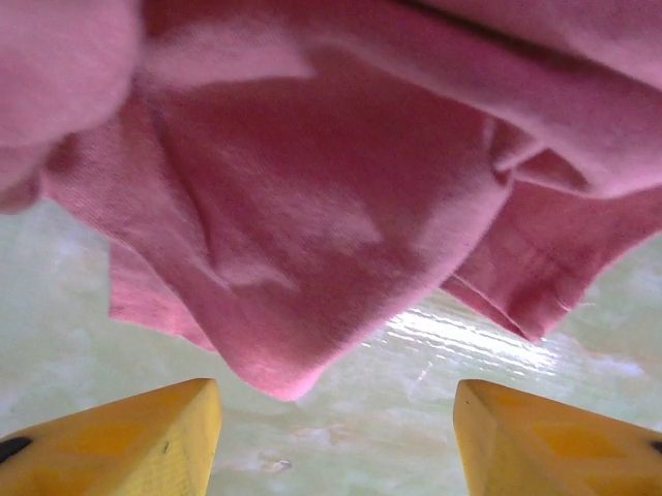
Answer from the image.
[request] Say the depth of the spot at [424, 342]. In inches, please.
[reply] The spot at [424, 342] sits about 5.1 in away.
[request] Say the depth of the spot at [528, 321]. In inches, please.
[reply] The spot at [528, 321] sits about 4.5 in away.
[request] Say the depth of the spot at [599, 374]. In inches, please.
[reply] The spot at [599, 374] sits about 5.2 in away.
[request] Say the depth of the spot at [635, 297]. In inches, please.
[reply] The spot at [635, 297] sits about 4.8 in away.
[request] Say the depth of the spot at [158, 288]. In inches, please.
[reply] The spot at [158, 288] sits about 4.8 in away.
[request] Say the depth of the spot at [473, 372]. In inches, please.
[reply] The spot at [473, 372] sits about 5.2 in away.
